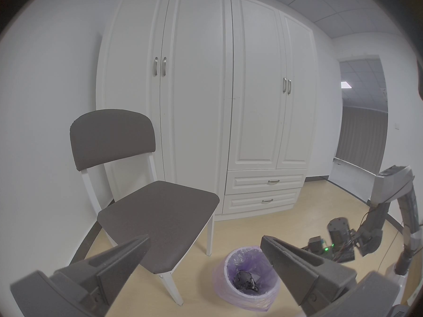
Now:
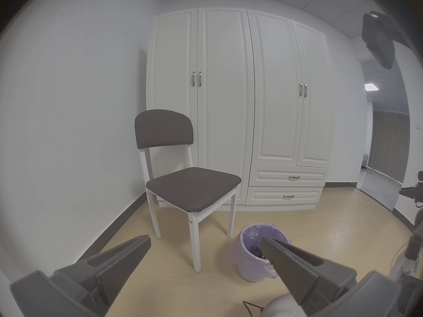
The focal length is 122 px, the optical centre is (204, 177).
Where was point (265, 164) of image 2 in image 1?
[243, 170]
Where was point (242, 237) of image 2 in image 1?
[226, 270]
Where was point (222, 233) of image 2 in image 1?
[200, 251]
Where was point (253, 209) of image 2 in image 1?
[230, 217]
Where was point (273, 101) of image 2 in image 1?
[253, 97]
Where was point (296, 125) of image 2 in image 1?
[277, 125]
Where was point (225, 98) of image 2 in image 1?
[195, 91]
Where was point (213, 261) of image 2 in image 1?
[195, 289]
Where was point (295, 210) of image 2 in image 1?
[273, 212]
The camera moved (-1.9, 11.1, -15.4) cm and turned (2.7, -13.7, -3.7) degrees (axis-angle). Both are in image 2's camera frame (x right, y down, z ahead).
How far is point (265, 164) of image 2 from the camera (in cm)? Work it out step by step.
Same point in image 1: (243, 170)
Lens distortion: too large to triangulate
Depth ≈ 87.6 cm
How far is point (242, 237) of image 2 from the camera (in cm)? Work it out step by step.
Same point in image 1: (226, 270)
Lens distortion: too large to triangulate
Depth ≈ 49.4 cm
